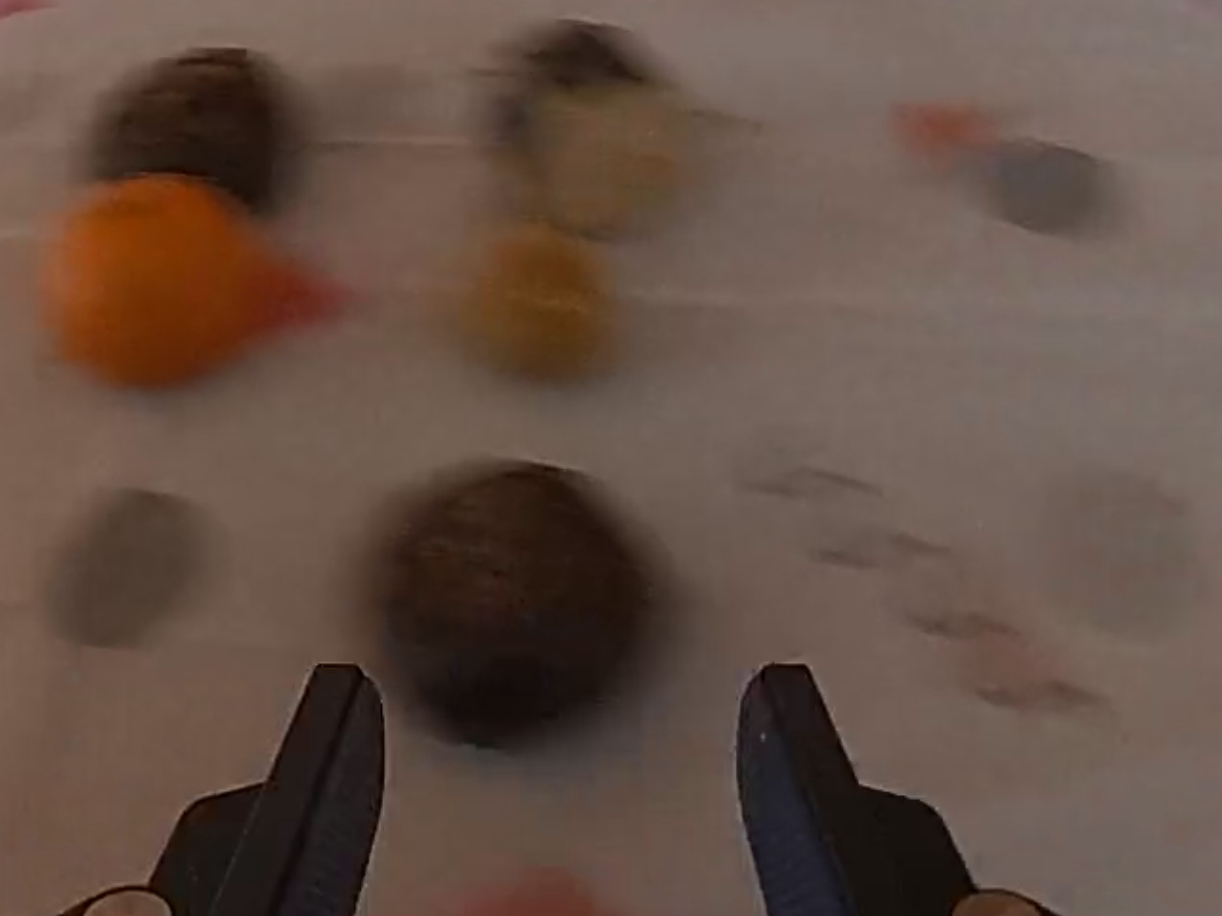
Question: gripper aperture needed for the small yellow fruit @ (536, 312), in mm?
Answer: 24 millimetres

Question: Please tell me whether the dark round fruit @ (513, 597) or the orange @ (163, 278) is farther from the camera.
Answer: the orange

